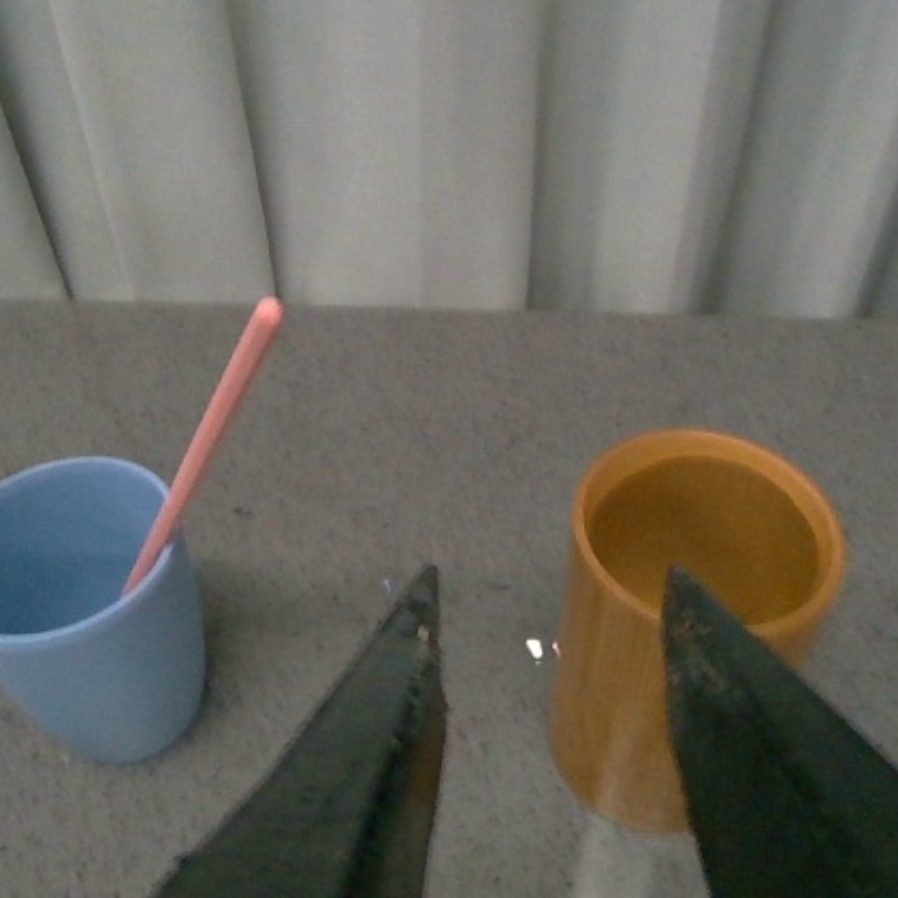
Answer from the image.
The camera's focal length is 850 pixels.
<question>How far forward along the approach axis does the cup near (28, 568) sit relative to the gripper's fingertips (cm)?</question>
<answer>16 cm</answer>
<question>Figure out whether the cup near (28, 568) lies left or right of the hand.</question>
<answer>Left</answer>
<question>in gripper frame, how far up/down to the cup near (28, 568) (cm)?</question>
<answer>Down: 14 cm</answer>
